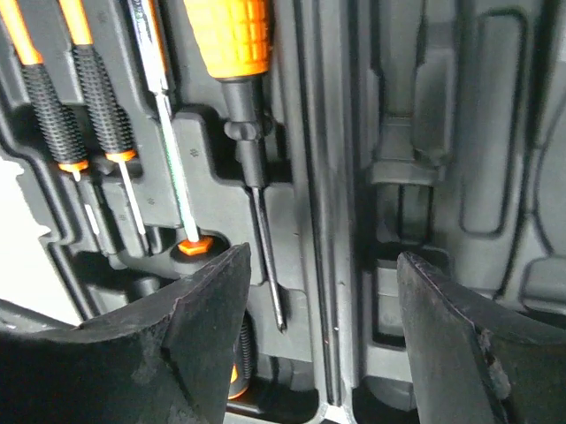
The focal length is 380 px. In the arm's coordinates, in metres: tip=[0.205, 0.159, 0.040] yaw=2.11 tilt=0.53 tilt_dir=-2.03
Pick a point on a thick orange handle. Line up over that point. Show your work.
Thick orange handle: pixel (227, 21)
Spot straight below the gripper: (325, 251)
Gap right in the picture ≈ -0.029 m
Gap up in the picture ≈ 0.082 m
Picture right, in the arm's axes = (cos(yaw), sin(yaw)) = (cos(2.11), sin(2.11)) = (-0.513, 0.858)
Picture up, in the arm's axes = (-sin(yaw), cos(yaw)) = (-0.858, -0.513)
Move = gap right × picture right + gap up × picture up = -0.029 × (-0.513, 0.858) + 0.082 × (-0.858, -0.513) = (-0.055, -0.067) m
New position = tip + move = (0.205, 0.159) + (-0.055, -0.067) = (0.150, 0.092) m
Length of the move = √((-0.055)² + (-0.067)²) = 0.087 m
Lined up already (within 0.02 m)? 0.087 ≥ 0.02, so no
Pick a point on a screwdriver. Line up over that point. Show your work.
Screwdriver: pixel (110, 123)
Spot straight below the gripper: (325, 251)
Gap right in the picture ≈ -0.094 m
Gap up in the picture ≈ 0.044 m
Picture right, in the arm's axes = (cos(yaw), sin(yaw)) = (cos(2.11), sin(2.11)) = (-0.513, 0.858)
Picture up, in the arm's axes = (-sin(yaw), cos(yaw)) = (-0.858, -0.513)
Move = gap right × picture right + gap up × picture up = -0.094 × (-0.513, 0.858) + 0.044 × (-0.858, -0.513) = (0.010, -0.103) m
New position = tip + move = (0.205, 0.159) + (0.010, -0.103) = (0.215, 0.056) m
Length of the move = √(0.010² + (-0.103)²) = 0.103 m
Lined up already (within 0.02 m)? 0.103 ≥ 0.02, so no
